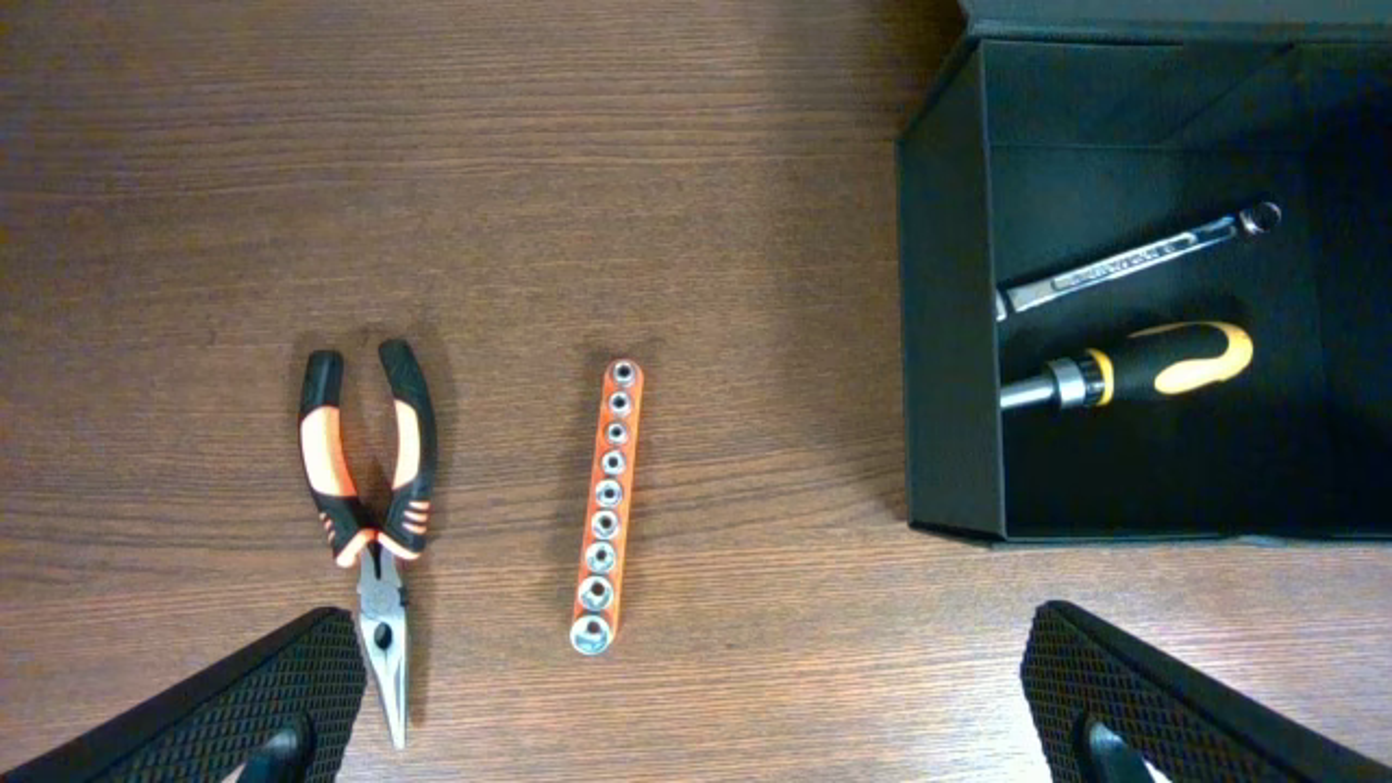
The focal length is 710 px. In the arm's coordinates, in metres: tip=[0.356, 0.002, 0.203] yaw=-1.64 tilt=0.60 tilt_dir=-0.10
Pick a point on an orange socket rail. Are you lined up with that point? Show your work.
Orange socket rail: pixel (620, 401)
Spot straight below the gripper: (684, 541)
Error right in the picture ≈ -0.027 m
Error up in the picture ≈ 0.058 m
Picture right, in the arm's axes = (cos(yaw), sin(yaw)) = (cos(-1.64), sin(-1.64)) = (-0.069, -0.998)
Picture up, in the arm's axes = (-sin(yaw), cos(yaw)) = (0.998, -0.069)
Move = error right * picture right + error up * picture up = -0.027 * (-0.069, -0.998) + 0.058 * (0.998, -0.069) = (0.060, 0.023) m
Target = tip + move = (0.356, 0.002) + (0.060, 0.023) = (0.416, 0.025) m
Length of the move = sqrt(0.060^2 + 0.023^2) = 0.064 m
Lined up (within 0.02 m)? 0.064 >= 0.02, so no
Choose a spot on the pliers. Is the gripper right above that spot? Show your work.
Pliers: pixel (364, 542)
Spot straight below the gripper: (684, 541)
Error right in the picture ≈ -0.130 m
Error up in the picture ≈ -0.001 m
Picture right, in the arm's axes = (cos(yaw), sin(yaw)) = (cos(-1.64), sin(-1.64)) = (-0.069, -0.998)
Picture up, in the arm's axes = (-sin(yaw), cos(yaw)) = (0.998, -0.069)
Move = error right * picture right + error up * picture up = -0.130 * (-0.069, -0.998) + (-0.001) * (0.998, -0.069) = (0.008, 0.130) m
Target = tip + move = (0.356, 0.002) + (0.008, 0.130) = (0.364, 0.132) m
Length of the move = sqrt(0.008^2 + 0.130^2) = 0.130 m
Lined up (within 0.02 m)? 0.130 >= 0.02, so no
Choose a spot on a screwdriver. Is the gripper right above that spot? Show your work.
Screwdriver: pixel (1177, 357)
Spot straight below the gripper: (684, 541)
Error right in the picture ≈ 0.204 m
Error up in the picture ≈ 0.077 m
Picture right, in the arm's axes = (cos(yaw), sin(yaw)) = (cos(-1.64), sin(-1.64)) = (-0.069, -0.998)
Picture up, in the arm's axes = (-sin(yaw), cos(yaw)) = (0.998, -0.069)
Move = error right * picture right + error up * picture up = 0.204 * (-0.069, -0.998) + 0.077 * (0.998, -0.069) = (0.063, -0.209) m
Target = tip + move = (0.356, 0.002) + (0.063, -0.209) = (0.419, -0.207) m
Length of the move = sqrt(0.063^2 + (-0.209)^2) = 0.218 m
Lined up (within 0.02 m)? 0.218 >= 0.02, so no
